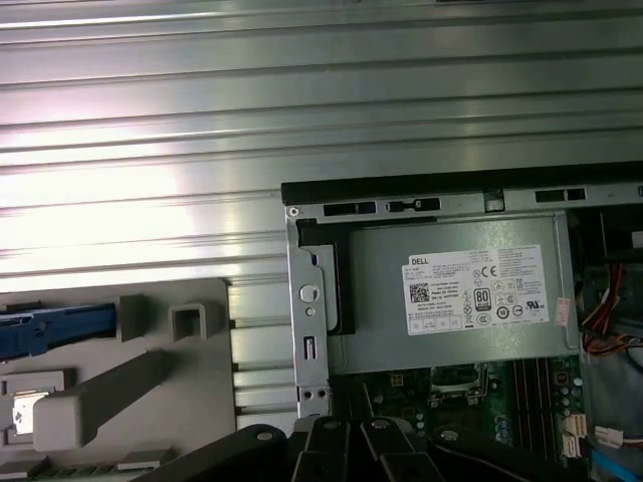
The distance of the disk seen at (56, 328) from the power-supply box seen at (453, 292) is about 24.5 centimeters.
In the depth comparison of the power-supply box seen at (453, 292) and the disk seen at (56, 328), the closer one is the power-supply box.
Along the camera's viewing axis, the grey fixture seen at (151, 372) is 33.5 centimeters out.
